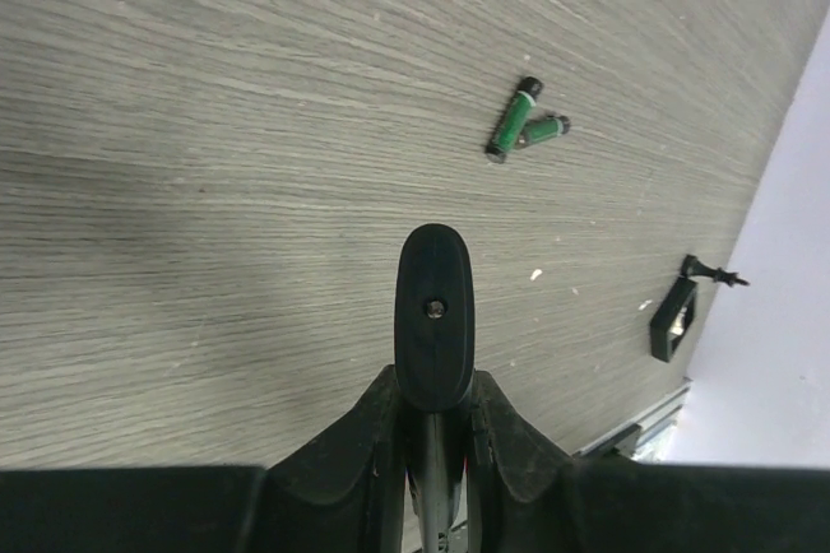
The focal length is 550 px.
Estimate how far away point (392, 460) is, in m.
0.092
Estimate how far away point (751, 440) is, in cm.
77.5
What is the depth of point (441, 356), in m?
0.101
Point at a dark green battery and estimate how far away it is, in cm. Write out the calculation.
Location: (523, 101)
Opposite edges: (492, 161), (535, 79)
Apparent size = √((535 − 492)² + (161 − 79)²) = 93 px
True size ≈ 4.4 cm
Depth = focal length × true size / apparent size = 550 × 4.4 / 93 = 26.0 cm
